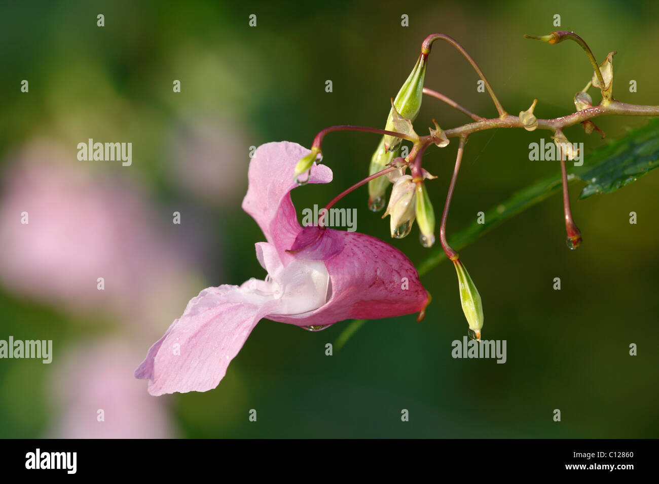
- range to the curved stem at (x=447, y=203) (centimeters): 11.6
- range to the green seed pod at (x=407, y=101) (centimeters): 11.9
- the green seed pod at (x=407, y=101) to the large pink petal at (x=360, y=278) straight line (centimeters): 2.3
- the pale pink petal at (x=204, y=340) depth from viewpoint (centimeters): 11.4
